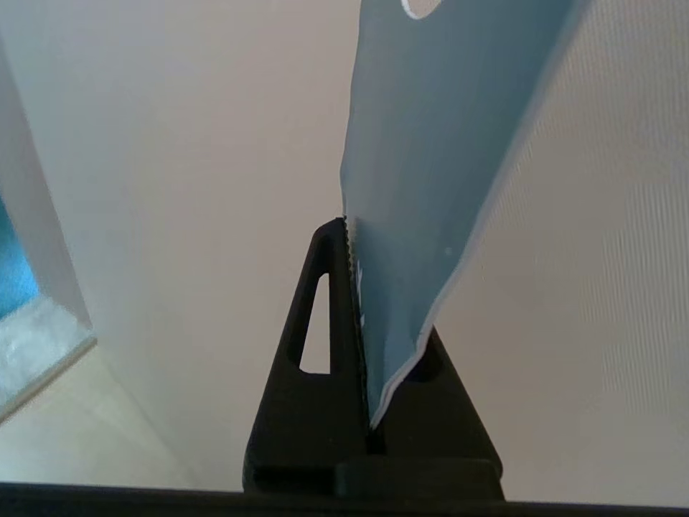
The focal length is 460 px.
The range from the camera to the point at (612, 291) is 0.197 m.
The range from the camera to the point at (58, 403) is 1.004 m.
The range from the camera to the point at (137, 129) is 0.429 m.
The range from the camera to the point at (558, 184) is 0.192 m.
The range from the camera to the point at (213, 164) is 0.362 m.
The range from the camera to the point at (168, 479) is 0.929 m.
